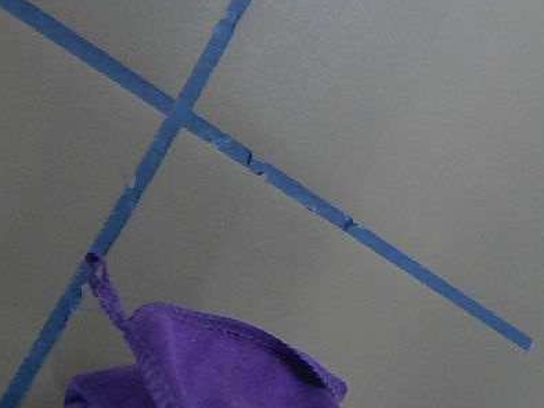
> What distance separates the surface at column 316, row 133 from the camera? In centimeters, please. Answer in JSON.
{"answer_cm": 38.8}
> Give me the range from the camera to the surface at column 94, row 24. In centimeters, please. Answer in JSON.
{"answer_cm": 32.6}
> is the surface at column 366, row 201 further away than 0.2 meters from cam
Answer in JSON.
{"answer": true}
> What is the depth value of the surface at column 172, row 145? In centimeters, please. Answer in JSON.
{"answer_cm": 34.9}
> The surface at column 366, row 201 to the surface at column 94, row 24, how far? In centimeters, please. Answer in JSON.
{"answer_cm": 19.1}
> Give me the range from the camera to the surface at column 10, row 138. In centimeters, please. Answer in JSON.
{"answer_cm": 31.3}
